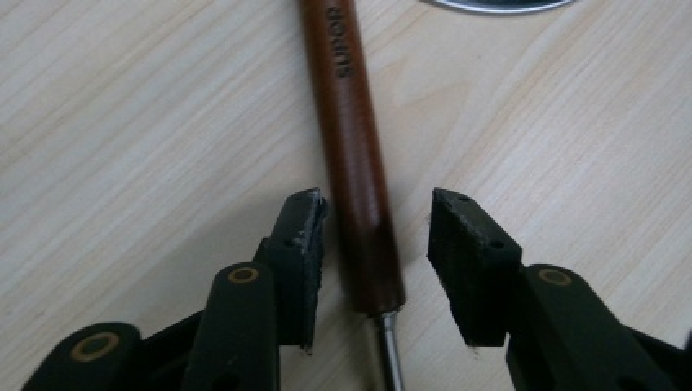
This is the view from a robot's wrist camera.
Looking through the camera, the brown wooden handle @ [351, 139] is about 0.111 m away.
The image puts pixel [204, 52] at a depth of 0.118 m.
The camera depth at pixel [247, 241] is 0.116 m.
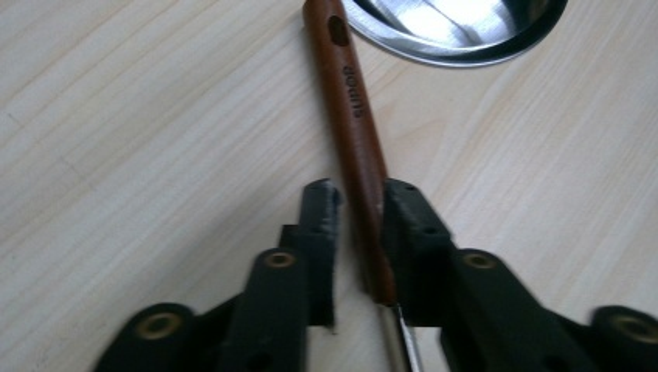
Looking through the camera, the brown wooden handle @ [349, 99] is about 0.135 m away.
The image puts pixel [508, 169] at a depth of 0.152 m.
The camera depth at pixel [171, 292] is 0.124 m.
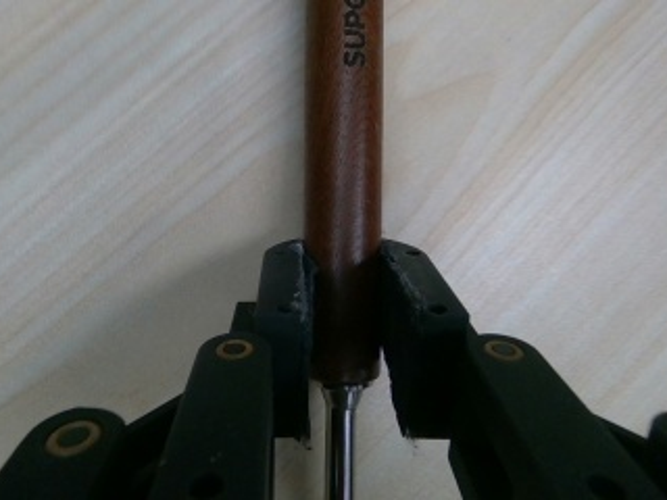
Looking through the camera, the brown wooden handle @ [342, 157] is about 0.090 m away.
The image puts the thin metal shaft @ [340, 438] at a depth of 0.089 m.
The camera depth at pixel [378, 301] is 0.094 m.
